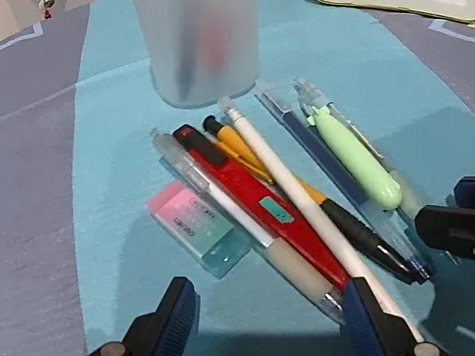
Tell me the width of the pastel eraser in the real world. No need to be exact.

Approximately 2 cm.

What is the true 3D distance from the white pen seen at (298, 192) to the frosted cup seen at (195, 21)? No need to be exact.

Somewhere around 10 cm.

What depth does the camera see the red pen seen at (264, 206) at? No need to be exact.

Somewhere near 15 cm.

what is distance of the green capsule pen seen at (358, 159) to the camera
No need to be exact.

The green capsule pen seen at (358, 159) sits about 15 cm away.

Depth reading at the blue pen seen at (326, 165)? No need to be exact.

17 cm, roughly.

